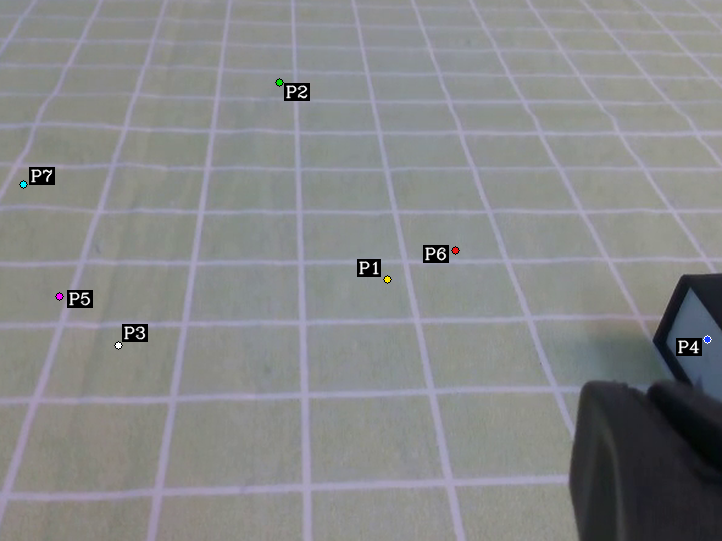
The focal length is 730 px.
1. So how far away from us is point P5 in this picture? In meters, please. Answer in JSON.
{"value_m": 0.312}
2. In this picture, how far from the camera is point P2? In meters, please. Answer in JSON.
{"value_m": 0.474}
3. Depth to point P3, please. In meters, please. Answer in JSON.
{"value_m": 0.293}
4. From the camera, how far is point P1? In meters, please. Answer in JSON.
{"value_m": 0.332}
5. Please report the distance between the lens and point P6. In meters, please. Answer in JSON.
{"value_m": 0.351}
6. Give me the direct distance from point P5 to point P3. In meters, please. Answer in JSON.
{"value_m": 0.041}
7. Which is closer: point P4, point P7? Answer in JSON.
{"value": "point P4"}
